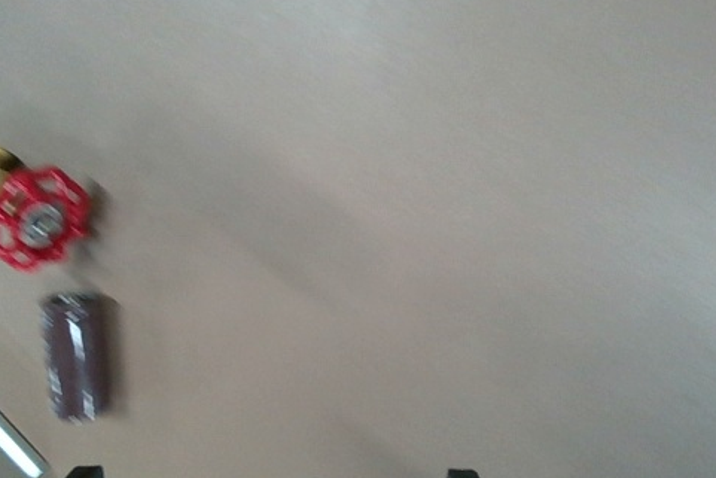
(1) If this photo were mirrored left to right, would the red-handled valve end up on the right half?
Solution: Yes.
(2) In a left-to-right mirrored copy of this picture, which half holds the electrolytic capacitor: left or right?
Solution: Right.
